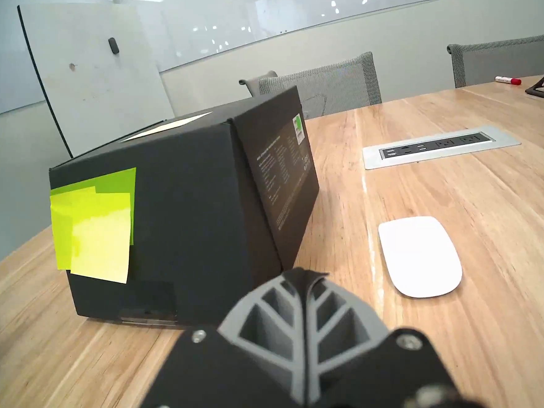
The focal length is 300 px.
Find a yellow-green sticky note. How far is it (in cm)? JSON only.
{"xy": [102, 215], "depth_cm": 24.9}
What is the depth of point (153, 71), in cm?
261.3
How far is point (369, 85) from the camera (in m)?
1.062
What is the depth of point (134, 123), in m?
2.316
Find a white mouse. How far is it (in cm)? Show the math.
Position in the image: (422, 262)
Edge pixels: (386, 265), (455, 248)
Apparent size = √((455 − 386)² + (265 − 248)²) = 71 px
Real size ≈ 6.0 cm
Distance from the camera = focal length × real size / apparent size = 300 × 6.0 / 71 = 25.4 cm
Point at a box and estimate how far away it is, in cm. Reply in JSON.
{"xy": [225, 196], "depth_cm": 21.7}
